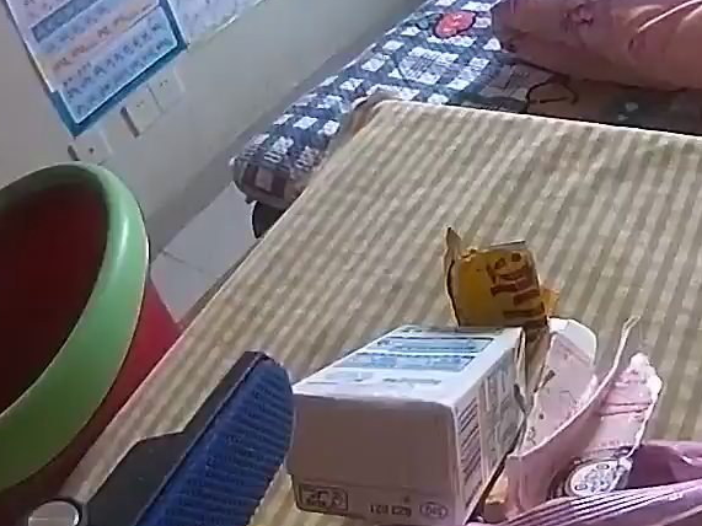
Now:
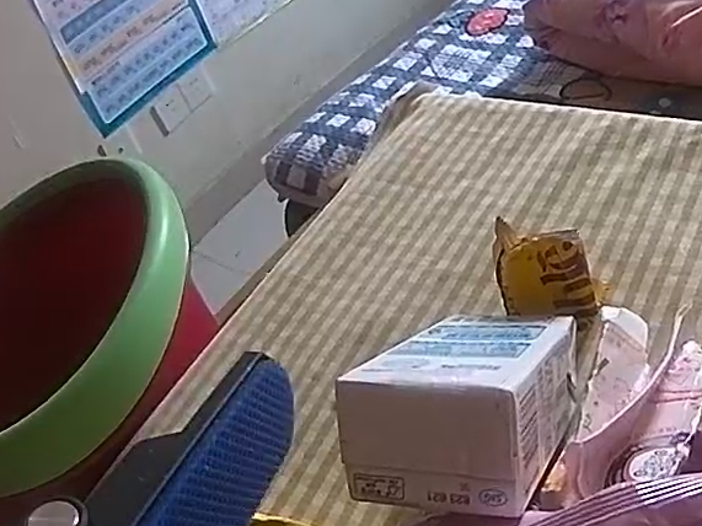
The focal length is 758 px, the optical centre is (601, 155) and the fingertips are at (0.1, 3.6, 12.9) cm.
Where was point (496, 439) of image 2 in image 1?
[435, 454]
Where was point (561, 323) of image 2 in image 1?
[509, 335]
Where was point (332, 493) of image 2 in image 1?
[285, 502]
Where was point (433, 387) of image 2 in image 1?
[373, 401]
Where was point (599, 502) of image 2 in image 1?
[536, 517]
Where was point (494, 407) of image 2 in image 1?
[433, 422]
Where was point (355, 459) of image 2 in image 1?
[301, 470]
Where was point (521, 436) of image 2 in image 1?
[461, 450]
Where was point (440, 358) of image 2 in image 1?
[384, 371]
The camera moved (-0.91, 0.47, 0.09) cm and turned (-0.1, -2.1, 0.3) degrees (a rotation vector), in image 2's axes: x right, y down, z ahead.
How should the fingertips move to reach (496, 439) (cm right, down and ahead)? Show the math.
In image 1: (435, 454)
Lens distortion: too large to triangulate
Depth ≈ 18.7 cm
Right of the camera ≈ -2.7 cm
Down from the camera ≈ 7.5 cm
From the fingertips = (right, down, depth) - fingertips = (-2.7, 7.5, 18.7) - (0.1, 3.6, 12.9) = (-2.8, 3.9, 5.8) cm
Would closing now pinch that exact spot? no
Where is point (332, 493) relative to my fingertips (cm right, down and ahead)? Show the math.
In image 1: (285, 502)
Lens distortion: too large to triangulate
Depth ≈ 27.0 cm
Right of the camera ≈ -10.8 cm
Down from the camera ≈ 13.7 cm
From the fingertips = (right, down, depth) - fingertips = (-10.8, 13.7, 27.0) - (0.1, 3.6, 12.9) = (-10.9, 10.1, 14.1) cm
Would closing now pinch that exact spot? no
